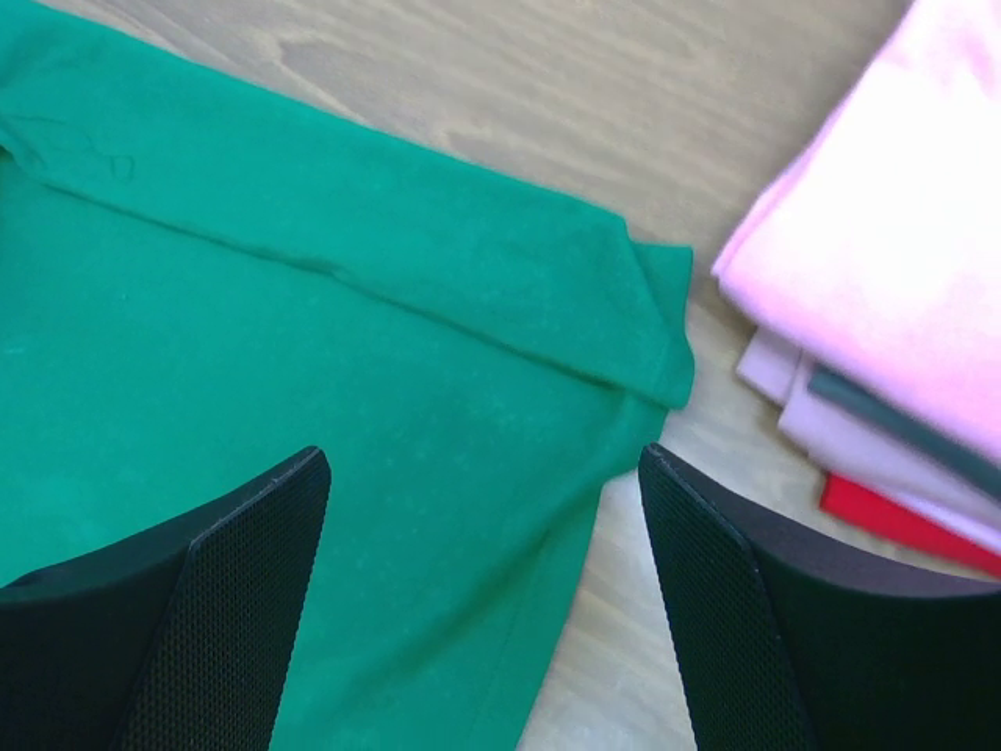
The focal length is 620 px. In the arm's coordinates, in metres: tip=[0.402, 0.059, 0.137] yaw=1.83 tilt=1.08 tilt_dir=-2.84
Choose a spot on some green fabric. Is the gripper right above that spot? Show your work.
Green fabric: pixel (829, 384)
Going straight down, the gripper lands at: (517, 480)
Offset right in the image ≈ 0.122 m
Offset up in the image ≈ 0.033 m
Image right, in the arm's axes = (cos(yaw), sin(yaw)) = (cos(1.83), sin(1.83)) = (-0.256, 0.967)
Image up, in the arm's axes = (-sin(yaw), cos(yaw)) = (-0.967, -0.256)
Move = offset right × image right + offset up × image up = 0.122 × (-0.256, 0.967) + 0.033 × (-0.967, -0.256) = (-0.063, 0.110) m
Target = tip + move = (0.402, 0.059) + (-0.063, 0.110) = (0.339, 0.169) m
Distance to move = √((-0.063)² + 0.110²) = 0.127 m
Lined up (within 0.02 m)? 0.127 ≥ 0.02, so no
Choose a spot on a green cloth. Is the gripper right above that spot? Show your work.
Green cloth: pixel (247, 277)
Going straight down, the gripper lands at: (517, 480)
Offset right in the image ≈ -0.129 m
Offset up in the image ≈ 0.099 m
Image right, in the arm's axes = (cos(yaw), sin(yaw)) = (cos(1.83), sin(1.83)) = (-0.256, 0.967)
Image up, in the arm's axes = (-sin(yaw), cos(yaw)) = (-0.967, -0.256)
Move = offset right × image right + offset up × image up = -0.129 × (-0.256, 0.967) + 0.099 × (-0.967, -0.256) = (-0.063, -0.150) m
Target = tip + move = (0.402, 0.059) + (-0.063, -0.150) = (0.339, -0.091) m
Distance to move = √((-0.063)² + (-0.150)²) = 0.163 m
Lined up (within 0.02 m)? 0.163 ≥ 0.02, so no
